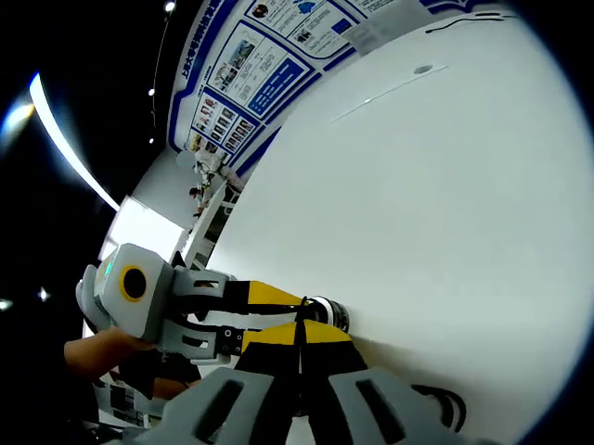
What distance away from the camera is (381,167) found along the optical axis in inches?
7.33

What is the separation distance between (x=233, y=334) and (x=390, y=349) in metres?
0.10

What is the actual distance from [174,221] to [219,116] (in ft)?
7.82

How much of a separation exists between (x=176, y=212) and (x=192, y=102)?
2.32m

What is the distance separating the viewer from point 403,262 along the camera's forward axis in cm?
12.1

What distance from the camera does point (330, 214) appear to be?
21.5 centimetres

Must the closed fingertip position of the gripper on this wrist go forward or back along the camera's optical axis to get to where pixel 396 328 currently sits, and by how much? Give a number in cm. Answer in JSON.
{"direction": "back", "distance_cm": 2.5}

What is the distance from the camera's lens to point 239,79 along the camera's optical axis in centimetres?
181.3

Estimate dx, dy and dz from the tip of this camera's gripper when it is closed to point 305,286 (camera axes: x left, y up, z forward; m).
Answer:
(-0.001, 0.006, 0.062)

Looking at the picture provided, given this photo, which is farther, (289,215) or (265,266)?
(289,215)

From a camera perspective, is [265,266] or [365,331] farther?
[265,266]

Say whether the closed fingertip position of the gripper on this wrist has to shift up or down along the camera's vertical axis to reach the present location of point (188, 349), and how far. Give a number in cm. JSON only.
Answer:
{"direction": "down", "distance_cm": 3.0}

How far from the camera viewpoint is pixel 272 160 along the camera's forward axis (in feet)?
1.95

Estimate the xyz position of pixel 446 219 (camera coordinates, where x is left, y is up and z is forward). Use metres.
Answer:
(-0.099, 0.007, 0.107)

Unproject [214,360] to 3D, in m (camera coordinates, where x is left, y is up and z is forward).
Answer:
(0.063, -0.095, 0.111)

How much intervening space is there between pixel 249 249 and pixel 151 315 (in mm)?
249

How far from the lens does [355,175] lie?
21.5 cm

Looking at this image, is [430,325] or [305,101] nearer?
[430,325]

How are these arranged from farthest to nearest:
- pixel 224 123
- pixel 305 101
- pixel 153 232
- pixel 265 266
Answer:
pixel 153 232
pixel 224 123
pixel 305 101
pixel 265 266

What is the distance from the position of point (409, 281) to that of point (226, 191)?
216.0 centimetres

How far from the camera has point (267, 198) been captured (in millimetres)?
427

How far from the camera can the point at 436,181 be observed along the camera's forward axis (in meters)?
0.12

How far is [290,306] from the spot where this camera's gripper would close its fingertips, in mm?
16

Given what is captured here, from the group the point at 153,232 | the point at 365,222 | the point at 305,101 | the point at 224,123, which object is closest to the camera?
the point at 365,222

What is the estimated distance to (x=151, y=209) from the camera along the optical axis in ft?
10.74

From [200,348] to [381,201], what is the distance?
0.19 metres

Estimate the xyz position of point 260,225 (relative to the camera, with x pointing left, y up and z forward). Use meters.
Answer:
(0.079, 0.009, 0.376)
